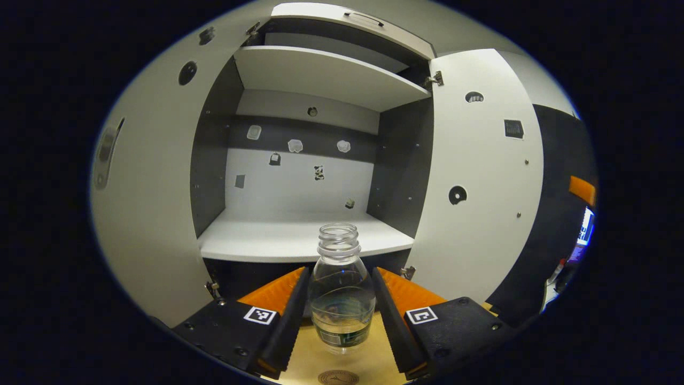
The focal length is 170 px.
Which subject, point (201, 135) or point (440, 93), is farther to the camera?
point (440, 93)

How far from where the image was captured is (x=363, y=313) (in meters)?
0.11

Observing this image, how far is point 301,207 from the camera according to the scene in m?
0.51

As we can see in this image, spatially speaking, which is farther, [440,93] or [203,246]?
[440,93]

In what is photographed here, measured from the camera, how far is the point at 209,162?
0.27 meters

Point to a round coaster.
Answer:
[337,377]

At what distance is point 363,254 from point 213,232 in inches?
11.83

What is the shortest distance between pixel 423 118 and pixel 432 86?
11.5 cm

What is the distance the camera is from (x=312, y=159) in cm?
49.3

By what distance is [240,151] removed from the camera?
412 mm

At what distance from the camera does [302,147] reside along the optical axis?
1.561 ft

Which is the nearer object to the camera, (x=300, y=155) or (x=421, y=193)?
(x=421, y=193)

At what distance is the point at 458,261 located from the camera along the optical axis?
23.8cm

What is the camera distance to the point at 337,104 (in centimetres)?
48.8

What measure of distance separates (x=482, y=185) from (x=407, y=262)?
260mm

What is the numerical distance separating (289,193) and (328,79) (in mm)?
383

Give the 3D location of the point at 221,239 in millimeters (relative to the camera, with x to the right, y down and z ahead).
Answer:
(-219, 93, 247)

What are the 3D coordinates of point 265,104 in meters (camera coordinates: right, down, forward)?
(-0.226, -0.309, 0.407)
